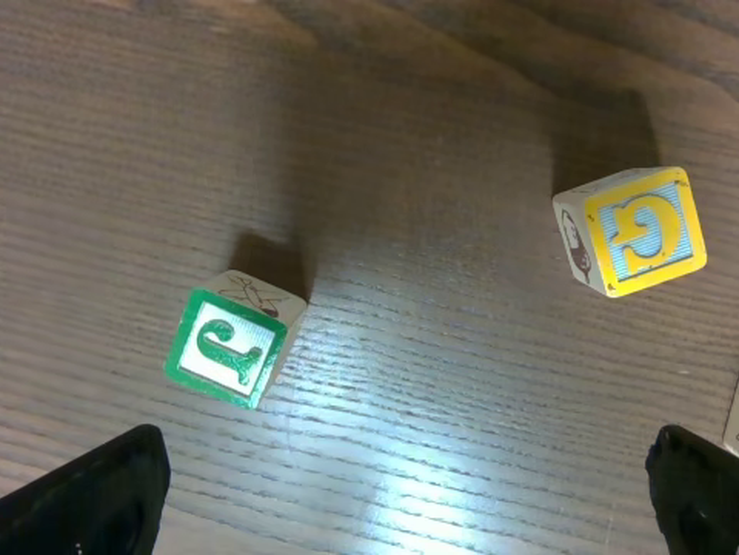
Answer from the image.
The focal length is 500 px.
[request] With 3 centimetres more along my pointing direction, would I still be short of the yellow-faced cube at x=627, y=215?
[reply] Yep
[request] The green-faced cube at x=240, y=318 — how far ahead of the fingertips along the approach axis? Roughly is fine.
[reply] Approx. 5 centimetres
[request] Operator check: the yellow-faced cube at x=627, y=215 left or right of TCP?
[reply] Right
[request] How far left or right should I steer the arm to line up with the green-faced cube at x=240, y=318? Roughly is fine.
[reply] 5 centimetres left
